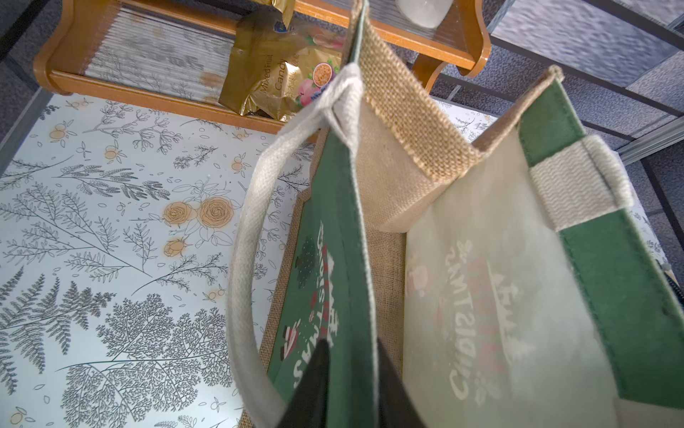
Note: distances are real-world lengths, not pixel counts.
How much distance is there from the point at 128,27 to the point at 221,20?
0.13 metres

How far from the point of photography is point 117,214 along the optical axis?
26.6 cm

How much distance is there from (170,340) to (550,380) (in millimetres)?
309

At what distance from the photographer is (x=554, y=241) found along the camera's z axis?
13.3cm

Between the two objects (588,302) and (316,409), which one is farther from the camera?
(588,302)

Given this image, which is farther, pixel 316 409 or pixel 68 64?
pixel 68 64

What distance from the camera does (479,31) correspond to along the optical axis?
0.28 meters

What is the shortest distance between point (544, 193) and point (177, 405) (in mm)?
337

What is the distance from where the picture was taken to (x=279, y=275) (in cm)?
28.4

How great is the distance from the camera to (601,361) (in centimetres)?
11.2

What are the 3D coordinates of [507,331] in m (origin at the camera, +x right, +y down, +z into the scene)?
(0.107, 0.074, 0.159)

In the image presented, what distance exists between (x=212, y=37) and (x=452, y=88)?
460 mm

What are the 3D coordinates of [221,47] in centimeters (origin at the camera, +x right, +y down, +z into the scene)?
(-19.8, -24.6, 38.2)

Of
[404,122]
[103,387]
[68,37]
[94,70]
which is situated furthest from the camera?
[94,70]

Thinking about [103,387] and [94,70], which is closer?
[103,387]

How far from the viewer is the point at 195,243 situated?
278 mm

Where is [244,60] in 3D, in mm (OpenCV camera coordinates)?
(-141, -197, 334)

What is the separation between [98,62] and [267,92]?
0.23 meters

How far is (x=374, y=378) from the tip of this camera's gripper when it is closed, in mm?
36

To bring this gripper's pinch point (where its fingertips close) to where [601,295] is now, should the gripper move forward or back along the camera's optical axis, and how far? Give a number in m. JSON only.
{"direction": "forward", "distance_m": 0.018}

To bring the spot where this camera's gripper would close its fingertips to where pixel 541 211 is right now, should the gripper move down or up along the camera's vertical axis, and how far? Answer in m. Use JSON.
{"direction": "up", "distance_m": 0.051}

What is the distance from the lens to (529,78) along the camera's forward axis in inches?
19.46

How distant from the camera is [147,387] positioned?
0.22 m

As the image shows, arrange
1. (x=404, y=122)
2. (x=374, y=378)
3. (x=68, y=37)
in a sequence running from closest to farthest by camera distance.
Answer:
(x=374, y=378), (x=404, y=122), (x=68, y=37)

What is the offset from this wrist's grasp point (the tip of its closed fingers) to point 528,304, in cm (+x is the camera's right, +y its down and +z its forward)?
(11.1, 0.2, 5.0)

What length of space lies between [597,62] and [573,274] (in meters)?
0.58

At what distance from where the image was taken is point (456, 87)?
513 millimetres
